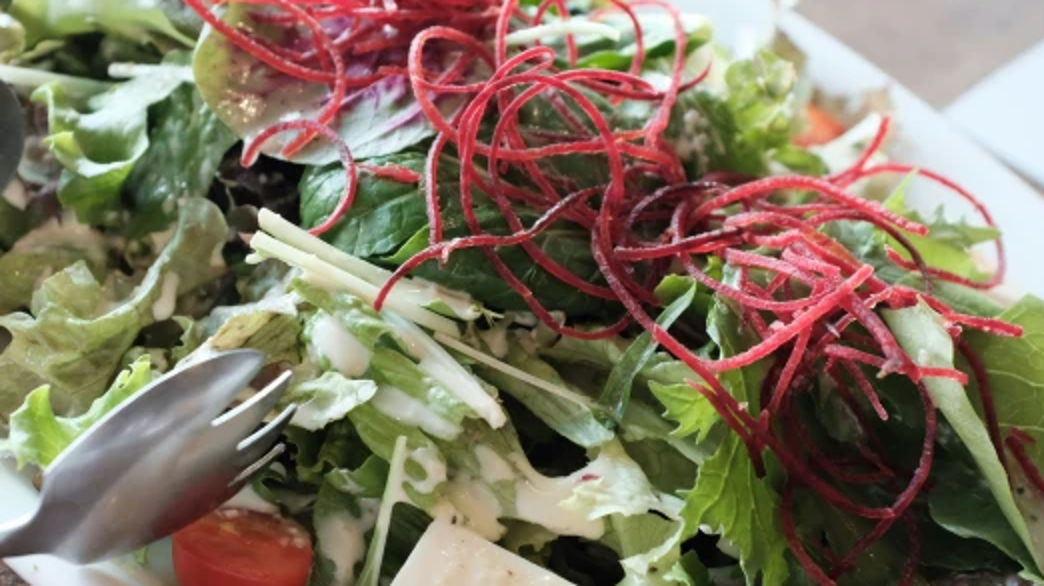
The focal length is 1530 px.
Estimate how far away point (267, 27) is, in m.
0.357
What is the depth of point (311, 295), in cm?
30.8
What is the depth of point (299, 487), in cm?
31.2
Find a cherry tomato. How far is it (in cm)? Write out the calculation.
Position in the image: (243, 567)
Edges: (175, 563), (309, 571)
Size in pixels = √((309 − 175)² + (571 − 563)²) = 134 px
Actual size ≈ 2.5 cm
Distance from the camera = focal length × actual size / size in pixels = 1530 × 2.5 / 134 = 28.5 cm
